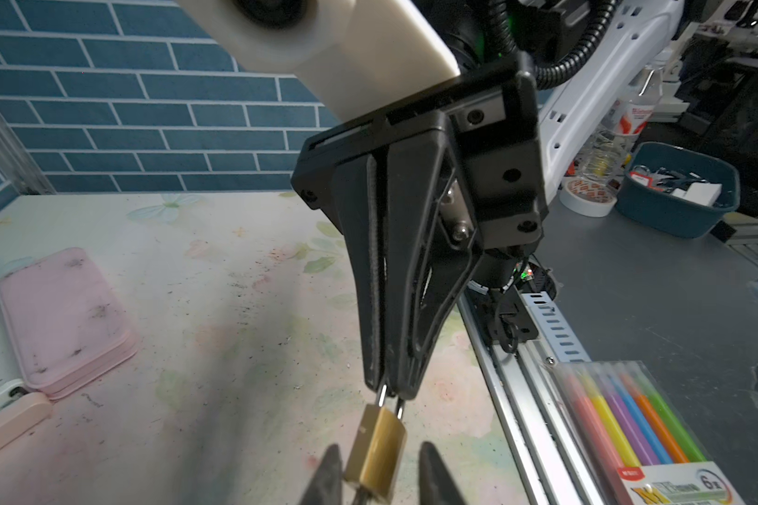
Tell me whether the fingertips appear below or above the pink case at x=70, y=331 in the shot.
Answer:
In the shot, the fingertips are below the pink case at x=70, y=331.
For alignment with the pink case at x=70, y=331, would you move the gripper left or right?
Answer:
The answer is left.
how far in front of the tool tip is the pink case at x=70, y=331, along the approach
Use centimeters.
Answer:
Something like 21.3 centimeters.
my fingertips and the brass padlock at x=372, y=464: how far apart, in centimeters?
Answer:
0.9 centimeters away.
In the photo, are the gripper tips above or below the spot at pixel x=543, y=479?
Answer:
In the photo, the gripper tips are above the spot at pixel x=543, y=479.
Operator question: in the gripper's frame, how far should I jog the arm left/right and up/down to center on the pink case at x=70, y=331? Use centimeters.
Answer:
Move the gripper 32.1 centimeters to the left and 10.6 centimeters down.
